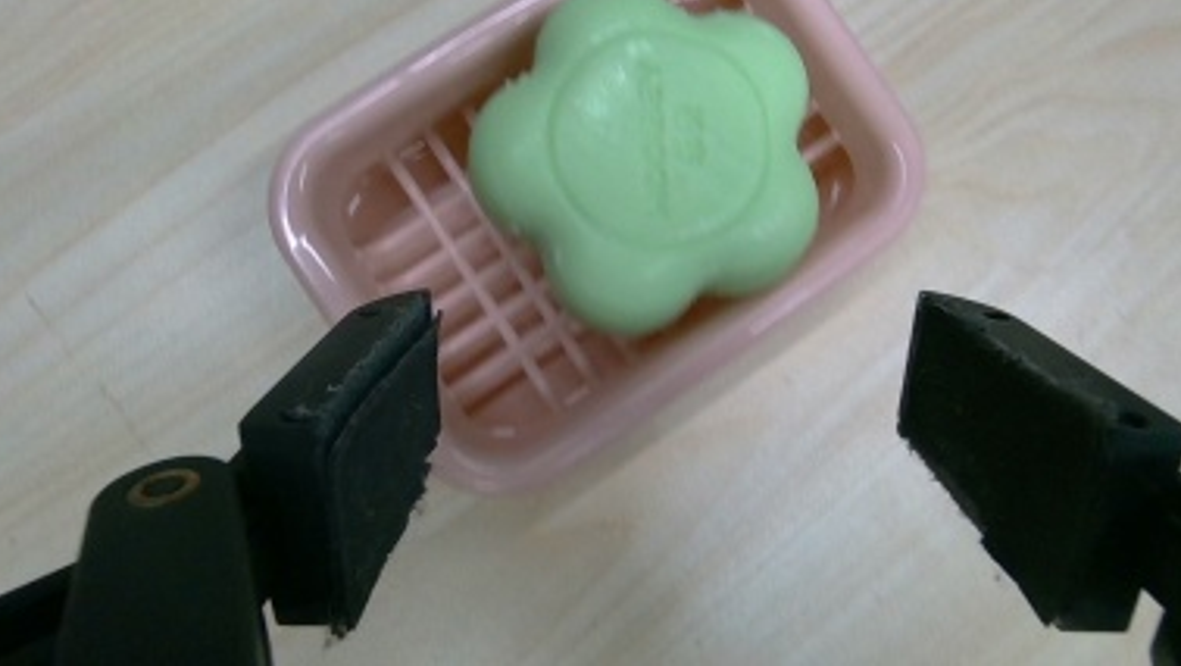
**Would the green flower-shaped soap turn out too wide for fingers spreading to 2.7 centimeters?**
yep

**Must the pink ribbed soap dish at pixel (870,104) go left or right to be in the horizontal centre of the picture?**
left

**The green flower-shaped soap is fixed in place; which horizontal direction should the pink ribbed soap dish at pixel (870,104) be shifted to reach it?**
left

